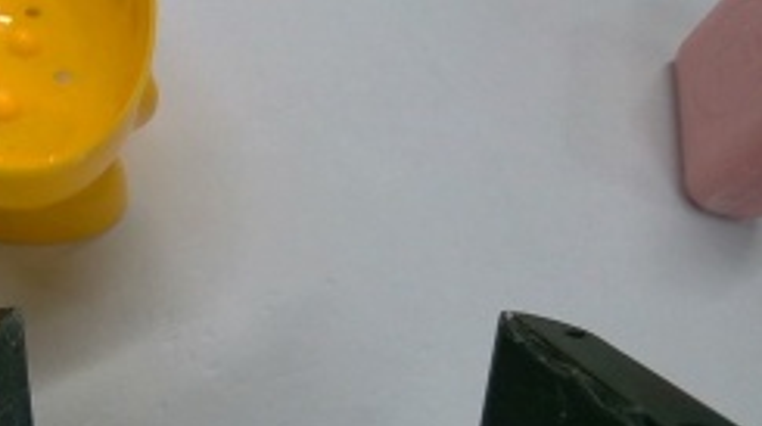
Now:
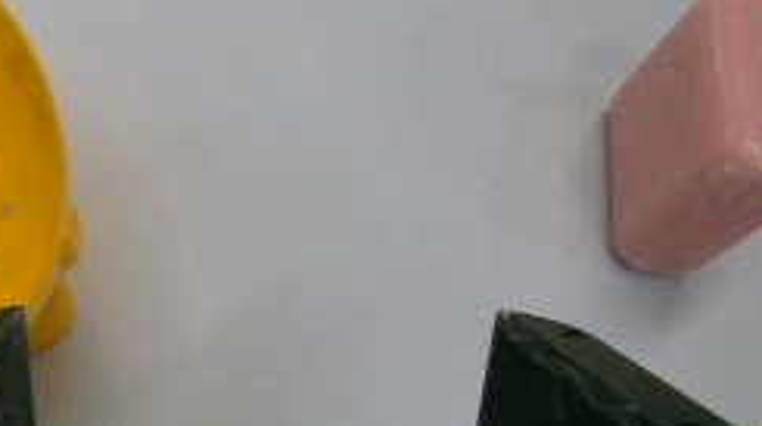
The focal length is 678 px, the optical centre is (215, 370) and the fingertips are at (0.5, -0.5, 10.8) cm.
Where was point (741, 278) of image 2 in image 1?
out of view
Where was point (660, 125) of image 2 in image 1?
[745, 58]
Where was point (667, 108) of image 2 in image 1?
[753, 38]
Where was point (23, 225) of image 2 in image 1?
[83, 92]
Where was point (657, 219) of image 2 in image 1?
[742, 149]
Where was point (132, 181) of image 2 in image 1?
[190, 81]
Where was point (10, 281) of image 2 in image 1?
[69, 144]
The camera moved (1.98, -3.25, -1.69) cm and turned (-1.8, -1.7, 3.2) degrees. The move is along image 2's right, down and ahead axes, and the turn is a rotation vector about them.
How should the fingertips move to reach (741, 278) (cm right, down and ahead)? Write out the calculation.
Match in image 1: out of view, so can't triangulate
Estimated depth ≈ 23.0 cm
Right of the camera ≈ 18.1 cm
Down from the camera ≈ -3.2 cm
Offset = (right, down, depth) - fingertips = (18.1, -3.2, 23.0) - (0.5, -0.5, 10.8) = (17.6, -2.7, 12.2) cm
Between the fingers? no
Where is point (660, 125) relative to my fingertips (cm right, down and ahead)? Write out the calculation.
Match in image 1: (745, 58)
Lens distortion: small
With the camera's turn undone = (745, 58) rotated by (1.8, 1.7, -3.2) degrees = (767, -7)
Parallax in y = -7 - 125 = -132 px
Pixels from centre = -7 - 370 = -377 px
Depth = (focal length · move down - pixels from centre · move ahead) / parallax = (678 · (-3.25) - (-377) · (-1.69)) / (-132) = (-2203.5 - 637.13) / (-132) = -2840.63 / (-132) = 21.5 cm
Right of the camera ≈ 14.3 cm
Down from the camera ≈ -7.9 cm
Offset = (right, down, depth) - fingertips = (14.3, -7.9, 21.5) - (0.5, -0.5, 10.8) = (13.8, -7.4, 10.7) cm
Between the fingers? no
